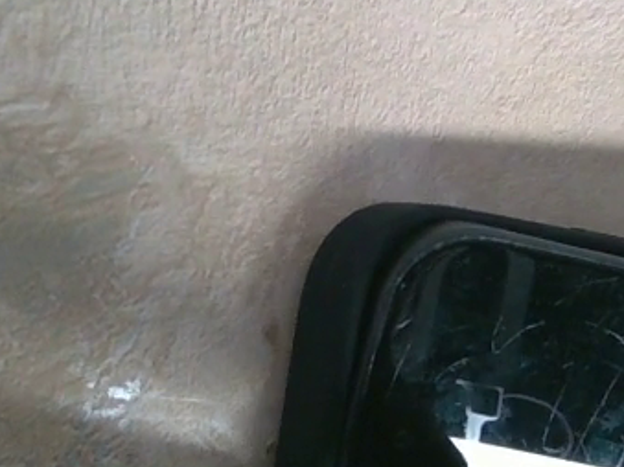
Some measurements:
What is the distance between the camera and the point at x=107, y=190, in cm? Answer in JSON. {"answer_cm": 8.2}
Can you tell how far the point at x=89, y=43 is from the camera, in cm? Answer in JSON. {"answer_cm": 7.9}
How far does the camera sit from the point at x=321, y=350, in cm? Answer in JSON. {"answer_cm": 9.2}
whats closer to the camera the point at x=37, y=298 or the point at x=334, y=177
Answer in JSON. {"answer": "point at x=37, y=298"}
